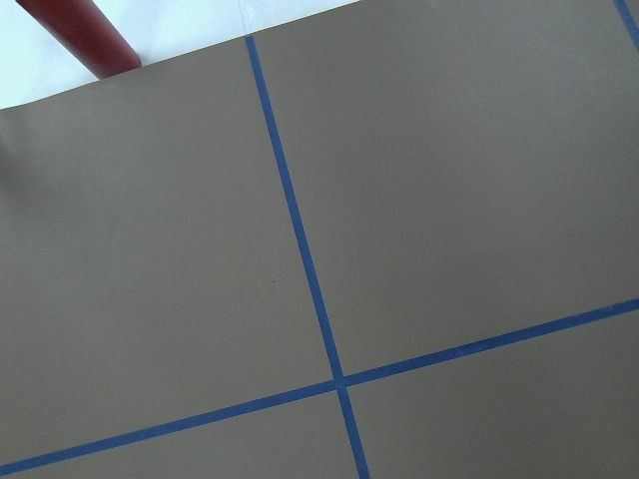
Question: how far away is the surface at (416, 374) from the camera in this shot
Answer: The camera is 17.5 in from the surface at (416, 374).

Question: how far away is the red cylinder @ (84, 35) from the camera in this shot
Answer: The camera is 20.1 in from the red cylinder @ (84, 35).

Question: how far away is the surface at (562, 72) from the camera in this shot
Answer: The camera is 19.0 in from the surface at (562, 72).

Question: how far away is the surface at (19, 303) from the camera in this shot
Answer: The camera is 19.6 in from the surface at (19, 303).

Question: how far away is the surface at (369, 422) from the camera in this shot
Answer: The camera is 17.3 in from the surface at (369, 422).

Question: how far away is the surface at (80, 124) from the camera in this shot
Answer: The camera is 20.8 in from the surface at (80, 124).

